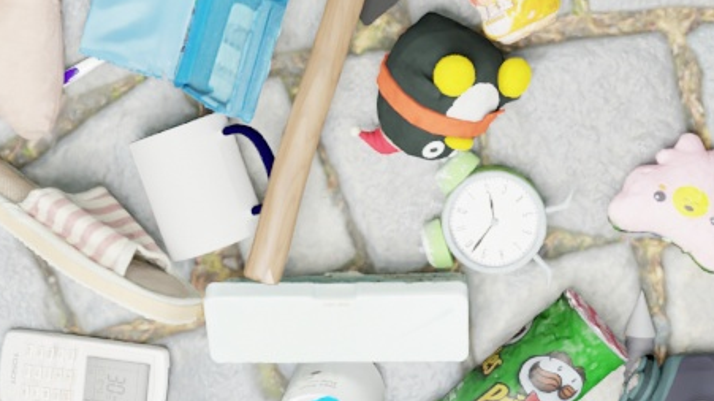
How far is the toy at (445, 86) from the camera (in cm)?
110.3
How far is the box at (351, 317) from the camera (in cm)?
112.0
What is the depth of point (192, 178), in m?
1.080
